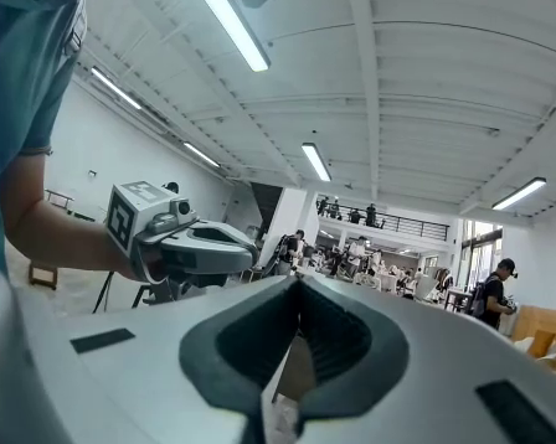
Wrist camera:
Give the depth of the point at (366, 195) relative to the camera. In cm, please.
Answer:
374.8 cm, roughly.
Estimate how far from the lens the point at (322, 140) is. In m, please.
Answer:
Approximately 2.560 m.
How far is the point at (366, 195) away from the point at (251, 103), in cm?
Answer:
~298.0 cm
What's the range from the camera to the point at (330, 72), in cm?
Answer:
It's about 131.4 cm away.
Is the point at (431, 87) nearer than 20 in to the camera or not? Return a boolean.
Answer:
false
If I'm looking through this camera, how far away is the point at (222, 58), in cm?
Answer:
Somewhere near 154.2 cm.
